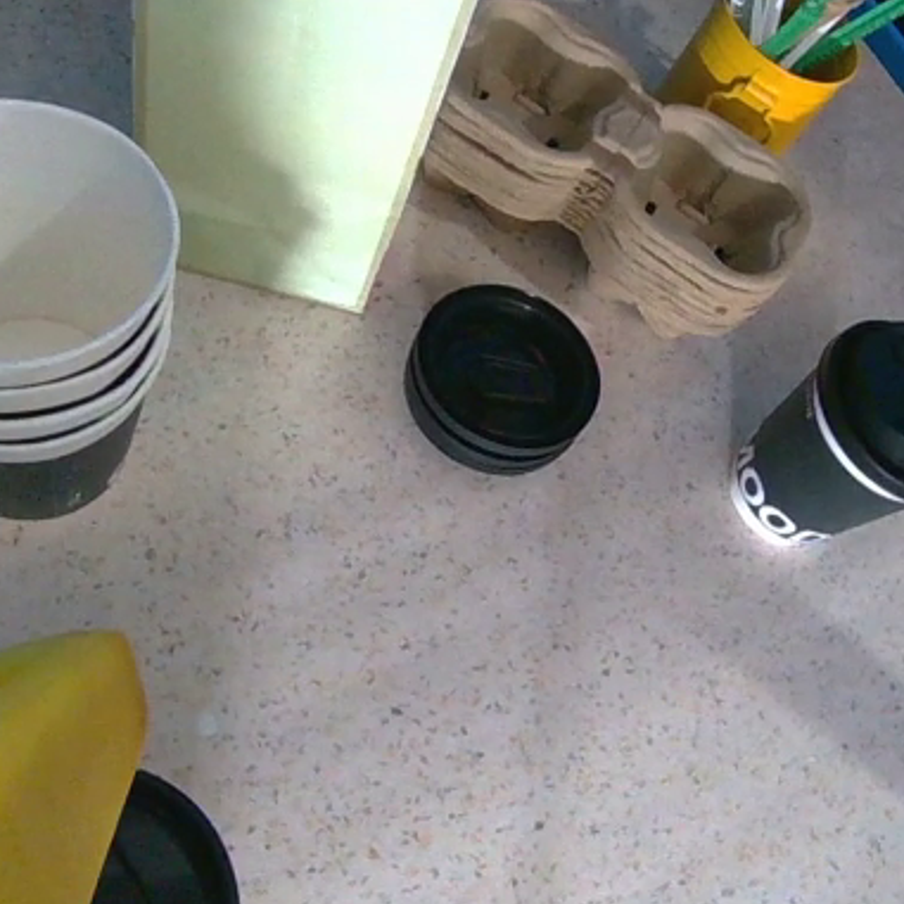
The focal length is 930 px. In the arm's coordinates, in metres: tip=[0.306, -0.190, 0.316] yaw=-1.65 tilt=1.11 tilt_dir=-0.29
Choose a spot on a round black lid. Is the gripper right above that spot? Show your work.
Round black lid: at (508, 371)
Spot straight below the gripper: (236, 876)
Gap right in the picture ≈ 0.083 m
Gap up in the picture ≈ 0.215 m
Picture right, in the arm's axes = (cos(yaw), sin(yaw)) = (cos(-1.65), sin(-1.65)) = (-0.079, -0.997)
Picture up, in the arm's axes = (-sin(yaw), cos(yaw)) = (0.997, -0.079)
Move = gap right × picture right + gap up × picture up = 0.083 × (-0.079, -0.997) + 0.215 × (0.997, -0.079) = (0.208, -0.100) m
New position = tip + move = (0.306, -0.190) + (0.208, -0.100) = (0.514, -0.290) m
Distance to move = √(0.208² + (-0.100)²) = 0.231 m
Lined up (within 0.02 m)? 0.231 ≥ 0.02, so no
